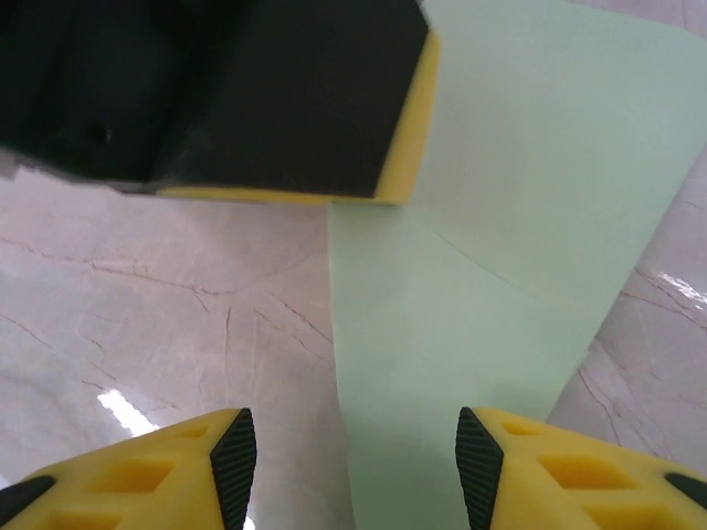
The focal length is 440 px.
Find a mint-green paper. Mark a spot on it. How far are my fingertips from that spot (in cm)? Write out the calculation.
Where the fingertips would meet: pixel (355, 430), depth ≈ 9.3 cm
Mint-green paper: pixel (475, 292), depth ≈ 13.2 cm
Forward = object depth - fingertip depth = 13.2 - 9.3 = 3.9 cm
Right of the fingertips ≈ 3.7 cm
Down from the fingertips ≈ -2.7 cm
Straight-line distance = √(forward² + right² + down²) = √(3.9² + 3.7² + (-2.7)²) = 6.0 cm
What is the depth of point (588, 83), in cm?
14.8
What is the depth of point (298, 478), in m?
0.12
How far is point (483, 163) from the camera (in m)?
0.14
